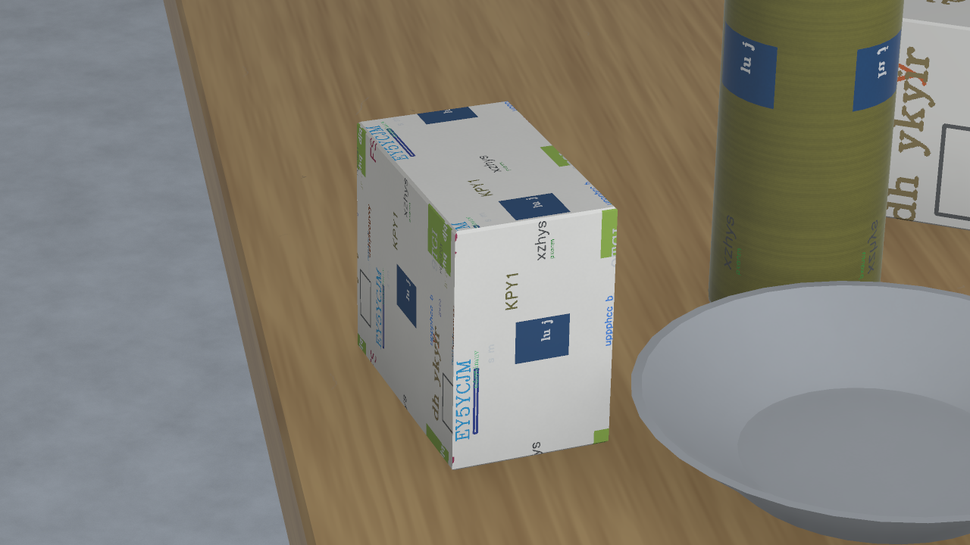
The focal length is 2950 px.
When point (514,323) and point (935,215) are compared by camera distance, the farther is point (935,215).
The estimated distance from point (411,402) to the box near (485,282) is six centimetres.
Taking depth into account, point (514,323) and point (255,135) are twenty-five centimetres apart.
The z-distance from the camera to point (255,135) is one hundred four centimetres.
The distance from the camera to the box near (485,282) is eighty-one centimetres.
